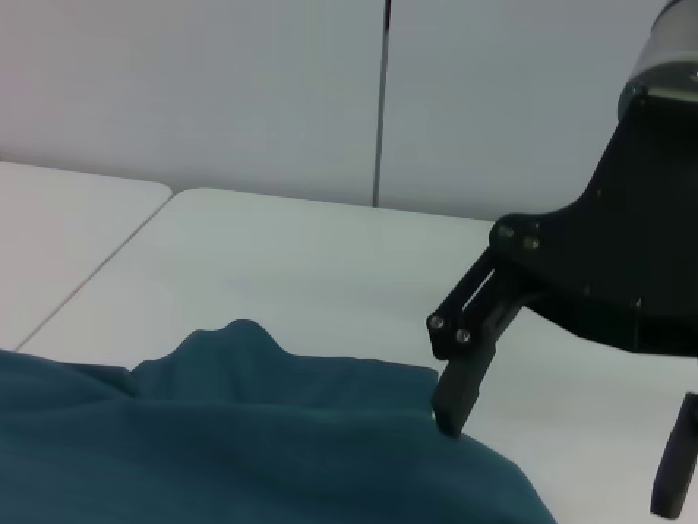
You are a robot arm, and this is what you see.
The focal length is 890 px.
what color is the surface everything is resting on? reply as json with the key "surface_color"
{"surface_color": "white"}
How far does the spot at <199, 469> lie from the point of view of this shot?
19.5in
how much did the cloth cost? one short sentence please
i can't tell the cloth's price from a photo.
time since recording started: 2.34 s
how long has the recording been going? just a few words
2.34 s
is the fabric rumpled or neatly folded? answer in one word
rumpled
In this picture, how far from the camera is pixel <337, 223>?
31.4in
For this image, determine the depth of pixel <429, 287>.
27.5in
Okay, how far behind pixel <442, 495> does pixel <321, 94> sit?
12.7in
